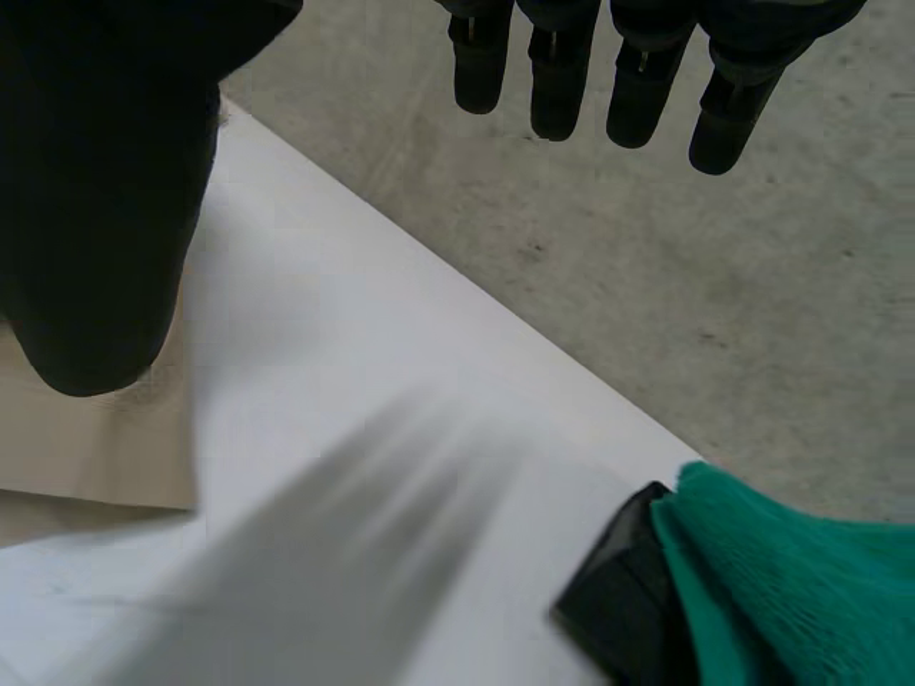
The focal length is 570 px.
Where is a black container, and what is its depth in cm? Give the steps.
Position in the image: (615, 608)
Opposite edges: (557, 601), (674, 583)
Apparent size = √((674 − 557)² + (601 − 583)²) = 118 px
True size ≈ 5.8 cm
Distance = focal length × true size ÷ apparent size = 570 × 5.8 ÷ 118 = 28.0 cm
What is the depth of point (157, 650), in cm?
19.4
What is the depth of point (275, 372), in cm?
34.5
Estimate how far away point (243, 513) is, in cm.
25.6
